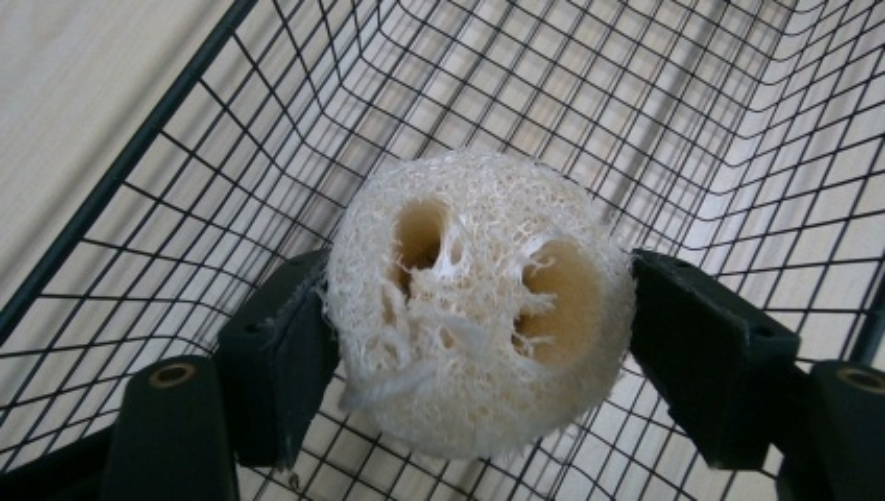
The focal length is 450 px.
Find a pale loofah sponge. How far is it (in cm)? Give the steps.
Position in the image: (481, 297)
Endpoints: (328, 304), (633, 304)
Span in pixels = 633 - 328 = 305 px
Real span ≈ 5.2 cm
Depth = focal length × real span / span in pixels = 450 × 5.2 / 305 = 7.7 cm
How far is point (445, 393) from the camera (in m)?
0.070
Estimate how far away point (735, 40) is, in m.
0.190
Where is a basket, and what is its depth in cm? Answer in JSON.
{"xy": [698, 105], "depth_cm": 18.4}
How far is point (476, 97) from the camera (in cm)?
17.6
